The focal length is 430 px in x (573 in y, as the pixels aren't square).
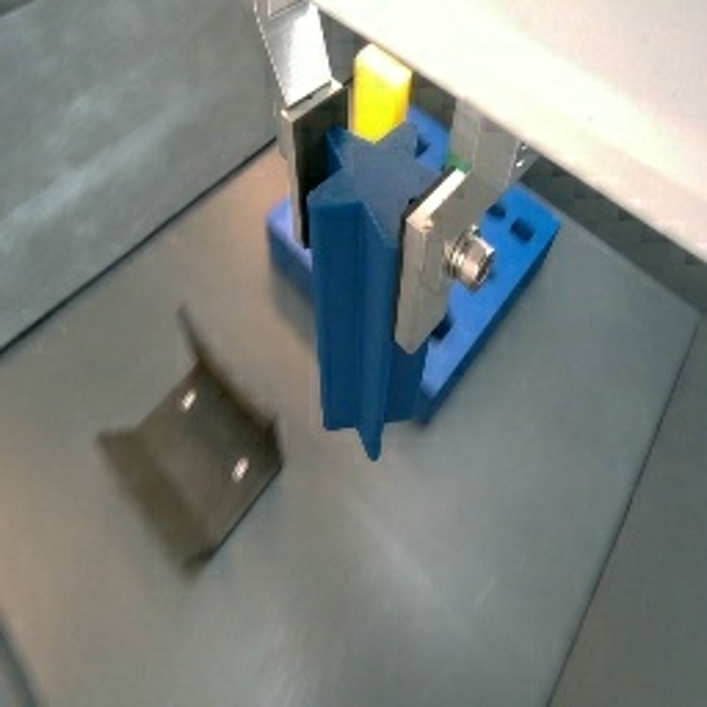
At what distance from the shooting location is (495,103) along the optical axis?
74 millimetres

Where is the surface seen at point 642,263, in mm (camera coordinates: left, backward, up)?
(-349, -503, 79)

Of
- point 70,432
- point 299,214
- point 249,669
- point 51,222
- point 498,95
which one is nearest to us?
point 498,95

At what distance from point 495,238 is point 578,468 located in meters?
0.190

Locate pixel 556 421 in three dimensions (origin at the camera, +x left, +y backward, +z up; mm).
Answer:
(-209, -424, -50)

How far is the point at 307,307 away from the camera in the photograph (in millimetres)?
472

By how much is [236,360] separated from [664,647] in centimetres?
39.4

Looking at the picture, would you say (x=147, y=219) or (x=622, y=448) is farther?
(x=147, y=219)

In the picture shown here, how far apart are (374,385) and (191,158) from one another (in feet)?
1.522

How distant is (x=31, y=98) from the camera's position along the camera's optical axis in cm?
43.5

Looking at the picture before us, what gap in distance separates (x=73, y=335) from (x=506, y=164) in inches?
18.90

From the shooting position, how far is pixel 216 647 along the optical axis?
334 millimetres

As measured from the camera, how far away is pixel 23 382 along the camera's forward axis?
0.423m

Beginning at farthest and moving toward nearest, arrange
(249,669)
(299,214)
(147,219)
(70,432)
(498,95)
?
1. (147,219)
2. (70,432)
3. (249,669)
4. (299,214)
5. (498,95)

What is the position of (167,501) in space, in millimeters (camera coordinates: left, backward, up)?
(150, -360, -93)

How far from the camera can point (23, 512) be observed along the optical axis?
1.222 ft

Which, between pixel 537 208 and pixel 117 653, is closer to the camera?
pixel 117 653

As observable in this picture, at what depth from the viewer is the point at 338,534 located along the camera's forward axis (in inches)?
14.70

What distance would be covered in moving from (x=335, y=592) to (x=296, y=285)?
0.245 metres

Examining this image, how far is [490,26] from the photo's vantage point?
0.230 ft

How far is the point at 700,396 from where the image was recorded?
0.412 metres

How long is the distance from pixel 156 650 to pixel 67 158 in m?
0.383

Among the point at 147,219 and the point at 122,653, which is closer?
the point at 122,653
